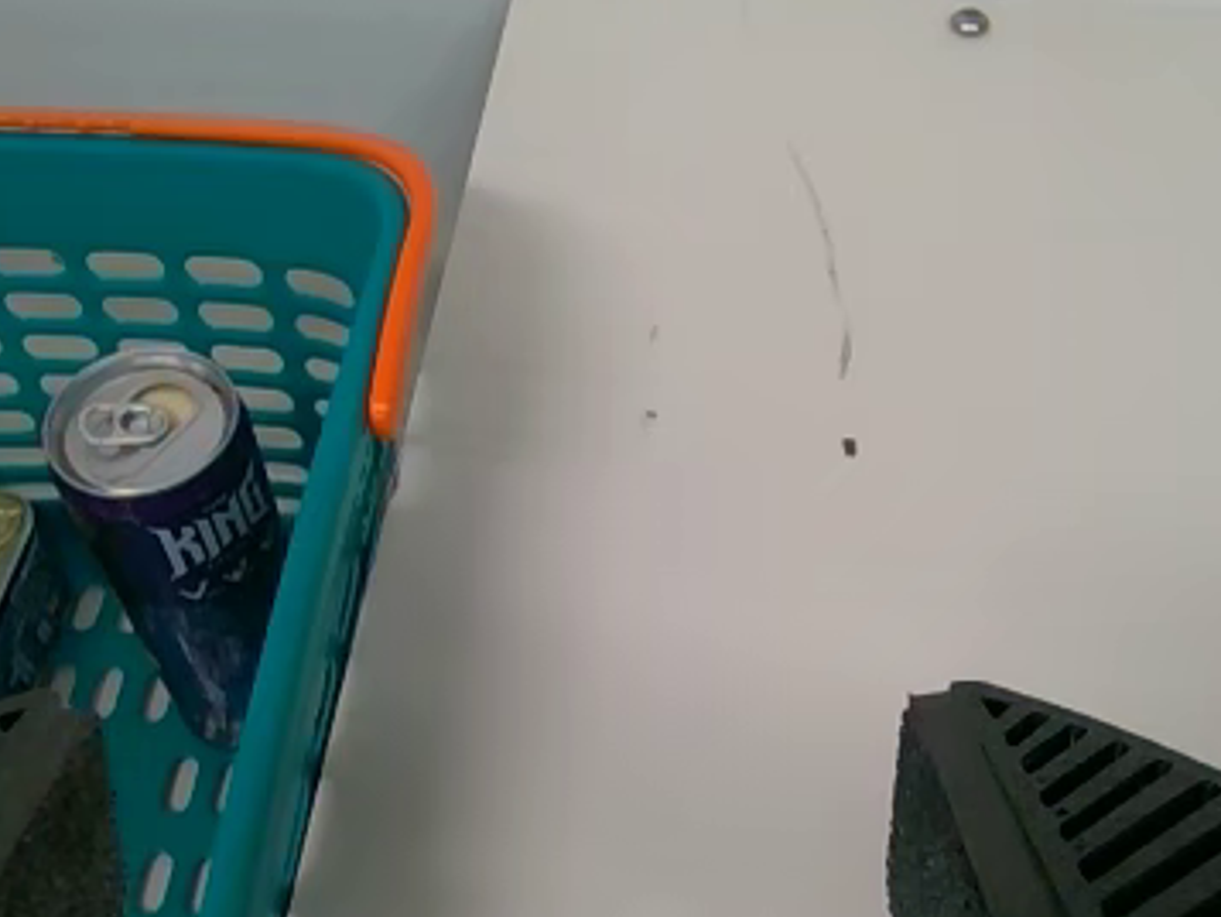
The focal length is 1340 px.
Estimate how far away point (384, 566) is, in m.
0.365
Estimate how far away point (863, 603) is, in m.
0.357
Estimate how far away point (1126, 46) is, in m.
0.483
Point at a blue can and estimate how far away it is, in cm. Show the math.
Location: (152, 439)
Edges: (111, 578), (273, 497)
Apparent size = √((273 - 111)² + (578 - 497)²) = 181 px
Physical size ≈ 5.2 cm
Distance from the camera = focal length × physical size / apparent size = 1340 × 5.2 / 181 = 38.5 cm
